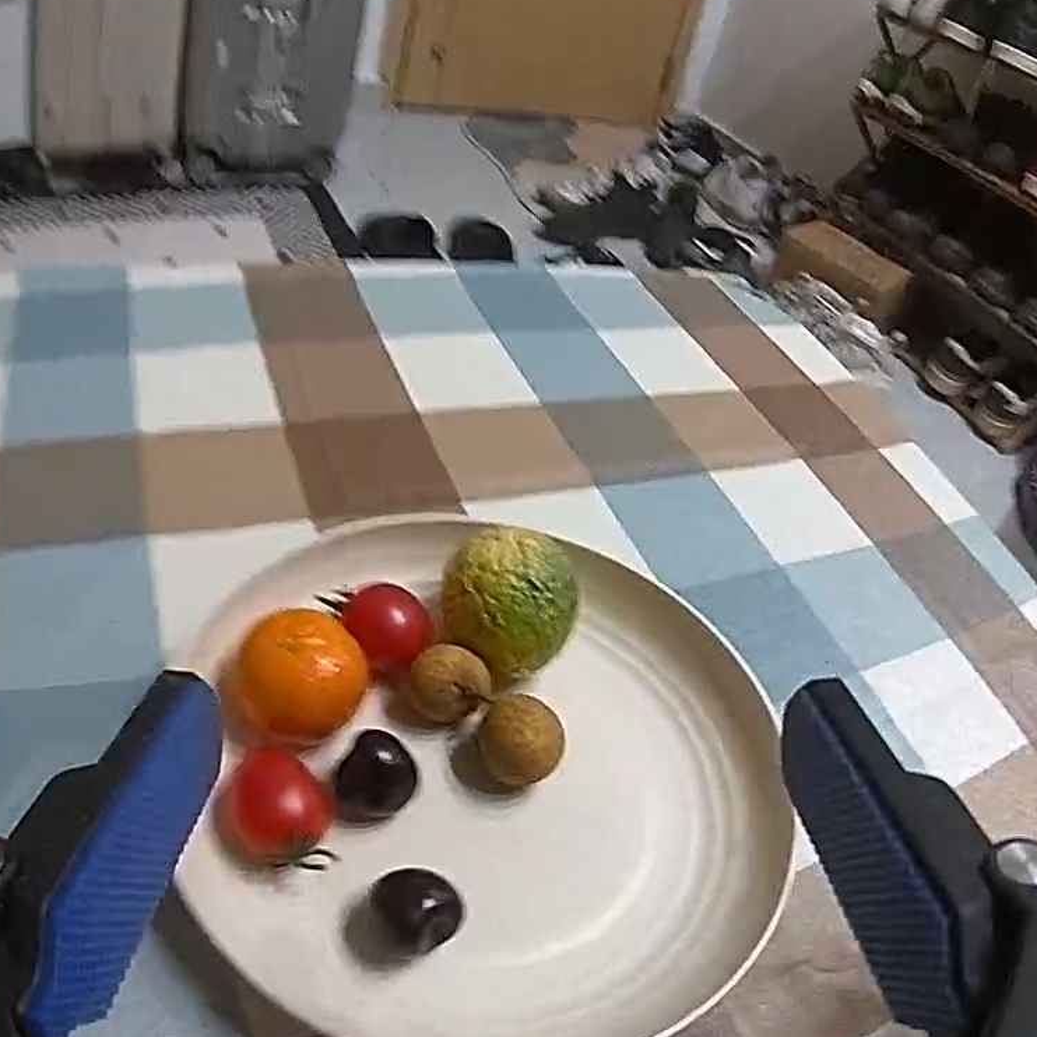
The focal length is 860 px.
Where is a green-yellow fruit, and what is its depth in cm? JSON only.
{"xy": [510, 582], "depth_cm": 27.1}
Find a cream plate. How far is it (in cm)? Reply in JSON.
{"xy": [619, 892], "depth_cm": 23.6}
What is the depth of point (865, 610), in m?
0.361
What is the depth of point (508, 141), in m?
2.112
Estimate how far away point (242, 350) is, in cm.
41.5
